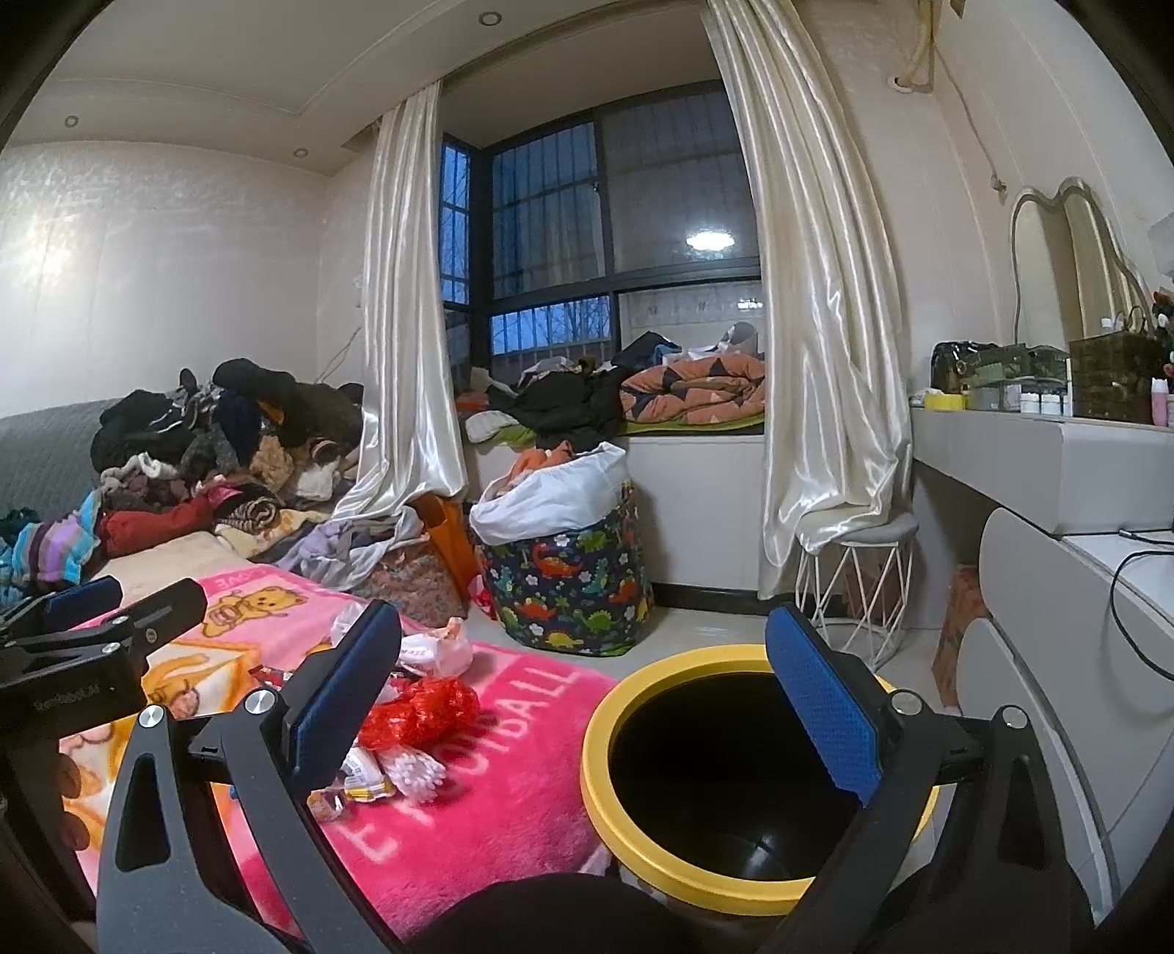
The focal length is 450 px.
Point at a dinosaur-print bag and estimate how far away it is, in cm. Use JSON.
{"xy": [572, 591], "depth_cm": 126.4}
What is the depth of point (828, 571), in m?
1.177
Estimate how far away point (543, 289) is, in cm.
246.0
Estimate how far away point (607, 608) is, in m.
1.294
